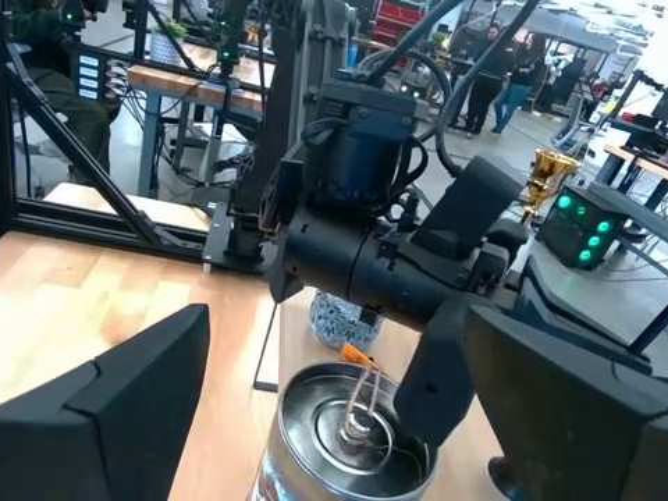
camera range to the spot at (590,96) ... 497.8 centimetres
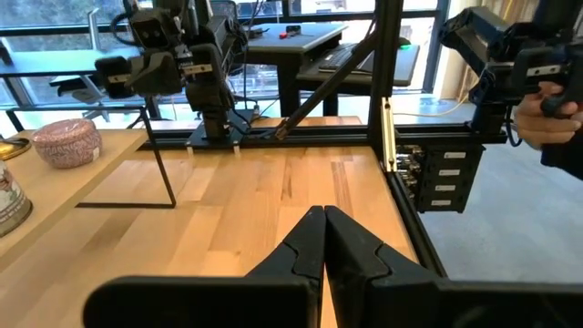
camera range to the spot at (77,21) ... 295.8 centimetres
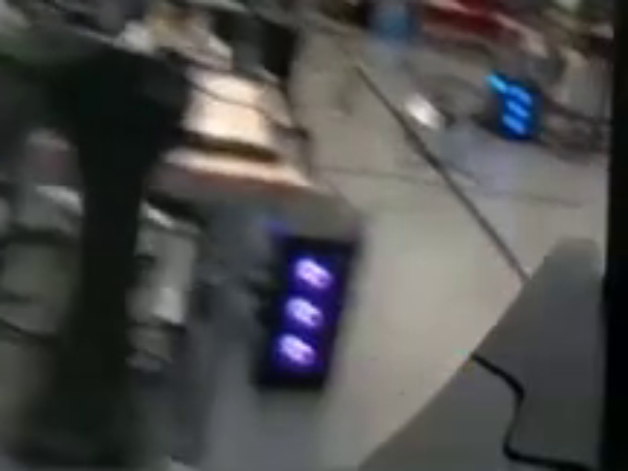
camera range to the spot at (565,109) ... 605.0 centimetres
